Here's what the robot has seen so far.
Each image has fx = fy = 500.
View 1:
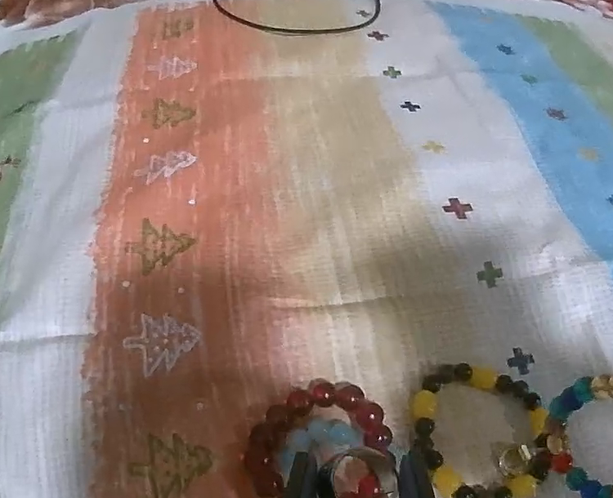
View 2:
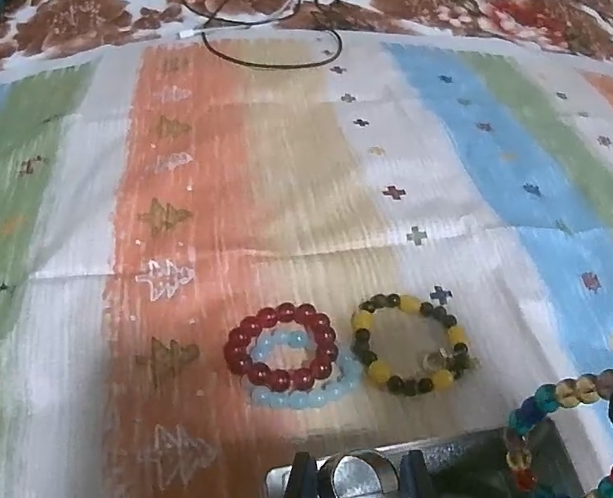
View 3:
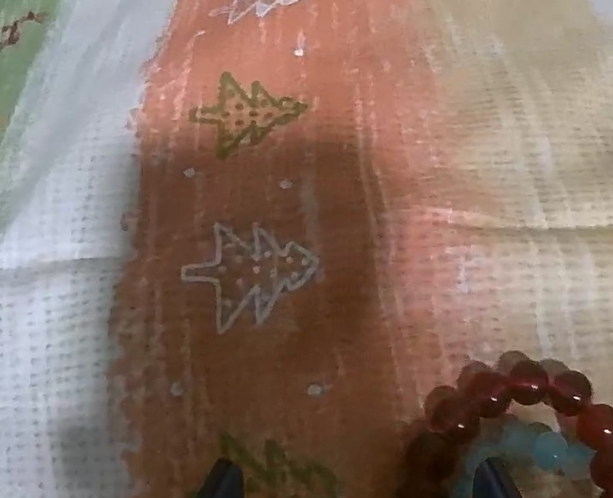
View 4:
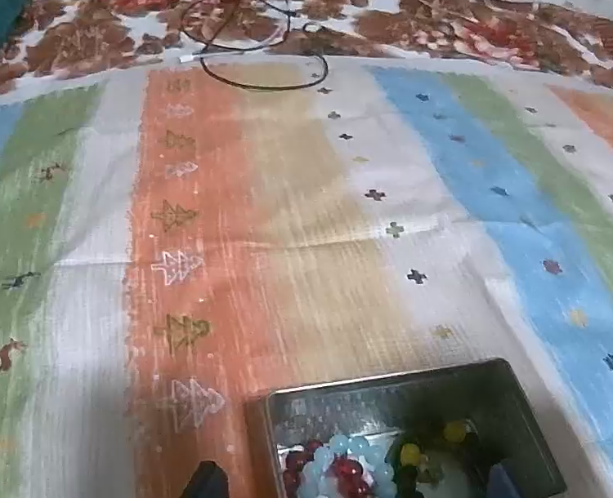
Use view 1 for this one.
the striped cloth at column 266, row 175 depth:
33 cm.
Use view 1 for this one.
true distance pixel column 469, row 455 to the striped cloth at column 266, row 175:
21 cm.
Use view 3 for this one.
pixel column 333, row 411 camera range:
13 cm.
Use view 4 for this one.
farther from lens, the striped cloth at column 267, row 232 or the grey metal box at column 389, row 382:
The striped cloth.
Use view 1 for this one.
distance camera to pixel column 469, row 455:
22 cm.
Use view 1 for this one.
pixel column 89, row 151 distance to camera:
34 cm.
